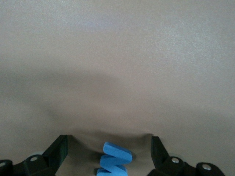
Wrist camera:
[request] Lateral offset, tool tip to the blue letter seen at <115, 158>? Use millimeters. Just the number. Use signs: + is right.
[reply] 8
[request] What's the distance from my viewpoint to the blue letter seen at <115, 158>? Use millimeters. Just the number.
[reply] 135
